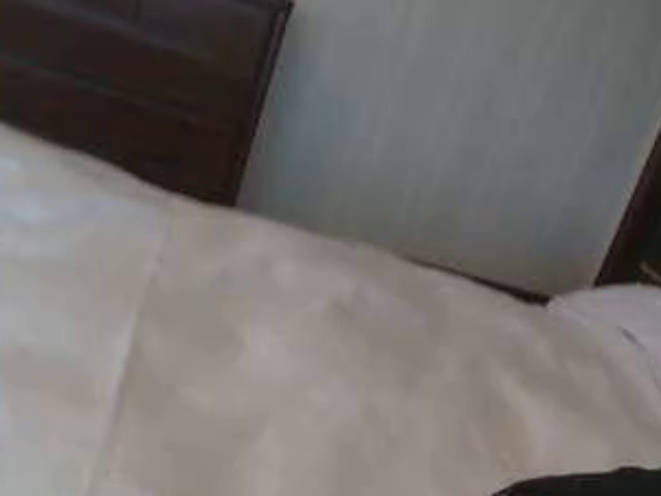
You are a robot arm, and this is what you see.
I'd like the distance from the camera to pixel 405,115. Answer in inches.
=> Around 128.5 in.
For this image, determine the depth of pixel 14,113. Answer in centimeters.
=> I'd estimate 261.1 cm.
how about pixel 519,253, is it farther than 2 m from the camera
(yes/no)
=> yes
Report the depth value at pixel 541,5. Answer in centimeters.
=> Approximately 320.1 cm.
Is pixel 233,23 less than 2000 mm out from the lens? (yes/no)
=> no
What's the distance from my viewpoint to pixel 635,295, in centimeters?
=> 144.7 cm.
